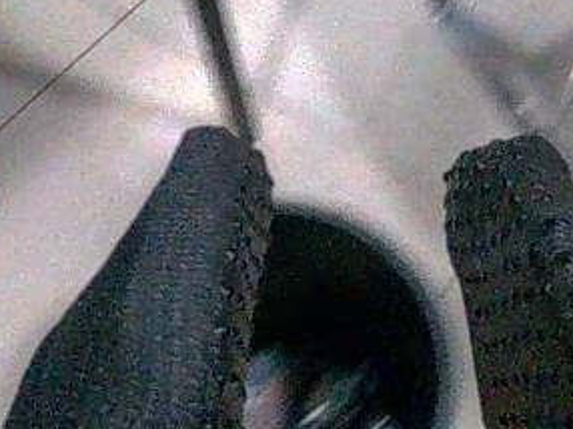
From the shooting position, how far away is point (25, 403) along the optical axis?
6.5 centimetres

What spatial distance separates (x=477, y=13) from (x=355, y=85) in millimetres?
182

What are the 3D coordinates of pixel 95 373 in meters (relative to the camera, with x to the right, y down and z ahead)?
(-0.015, 0.012, 0.064)

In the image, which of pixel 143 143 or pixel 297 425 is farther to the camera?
pixel 143 143

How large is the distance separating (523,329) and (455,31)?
3.025 ft

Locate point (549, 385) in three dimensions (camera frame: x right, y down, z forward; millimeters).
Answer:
(23, 15, 73)

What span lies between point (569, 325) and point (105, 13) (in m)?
1.044

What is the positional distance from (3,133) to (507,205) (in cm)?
95.6

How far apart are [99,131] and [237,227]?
90.1 centimetres

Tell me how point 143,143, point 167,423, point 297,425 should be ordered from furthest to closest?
1. point 143,143
2. point 297,425
3. point 167,423

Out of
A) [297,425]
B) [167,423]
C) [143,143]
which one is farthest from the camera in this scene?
[143,143]

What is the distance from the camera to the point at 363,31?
38.40 inches

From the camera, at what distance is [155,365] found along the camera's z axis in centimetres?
6.4

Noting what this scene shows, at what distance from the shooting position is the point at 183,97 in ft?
3.144

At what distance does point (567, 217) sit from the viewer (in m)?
0.077

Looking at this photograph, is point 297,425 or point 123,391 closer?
point 123,391

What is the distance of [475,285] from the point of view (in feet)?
0.325

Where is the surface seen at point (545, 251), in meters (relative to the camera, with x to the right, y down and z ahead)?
(0.024, 0.003, 0.075)

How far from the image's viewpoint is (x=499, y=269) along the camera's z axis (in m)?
0.088

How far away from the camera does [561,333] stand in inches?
2.77

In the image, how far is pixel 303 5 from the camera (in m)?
1.007

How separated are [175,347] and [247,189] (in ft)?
0.083
